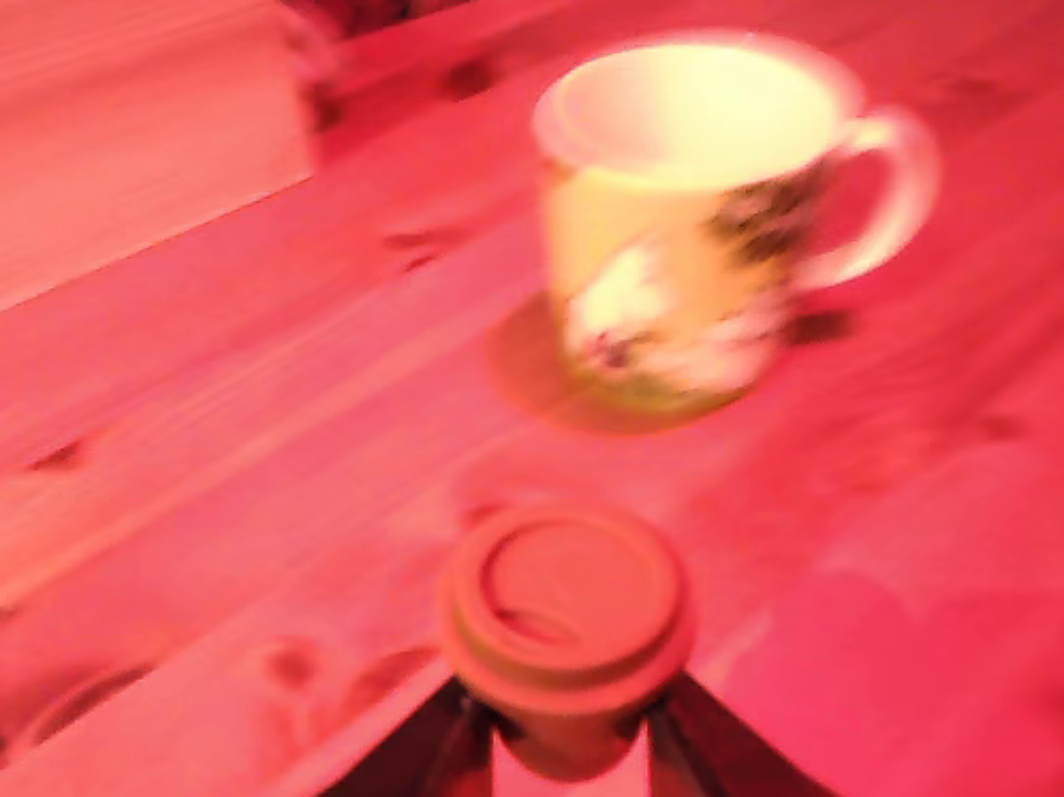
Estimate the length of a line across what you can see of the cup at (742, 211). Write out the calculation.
Real span ≈ 10.1 cm
Opposite edges: (726, 35), (758, 374)
Span in pixels = √((758 − 726)² + (374 − 35)²) = 341 px
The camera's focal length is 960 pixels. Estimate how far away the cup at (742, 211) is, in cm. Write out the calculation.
Depth = focal length × real span / span in pixels = 960 × 10.1 / 341 = 28.4 cm
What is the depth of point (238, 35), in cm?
35.1
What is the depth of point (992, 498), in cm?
26.8
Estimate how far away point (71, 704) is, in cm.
23.4
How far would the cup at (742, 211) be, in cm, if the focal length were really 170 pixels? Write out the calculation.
Depth = focal length × real span / span in pixels = 170 × 10.1 / 341 = 5.0 cm
